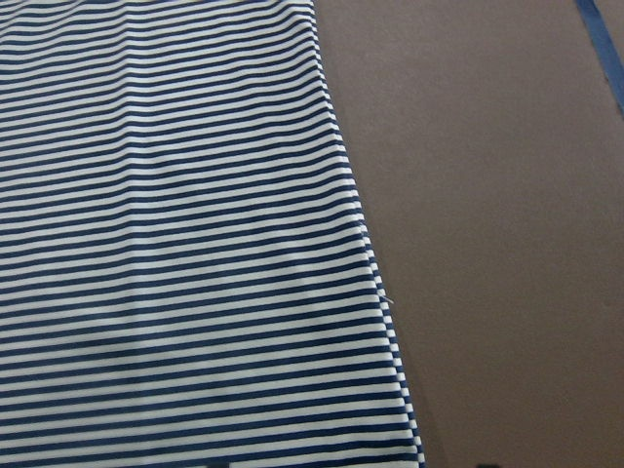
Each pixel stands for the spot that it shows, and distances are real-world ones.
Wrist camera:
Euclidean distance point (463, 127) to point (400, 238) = 6.8 cm
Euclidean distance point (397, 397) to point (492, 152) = 12.8 cm
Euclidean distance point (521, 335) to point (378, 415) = 7.3 cm
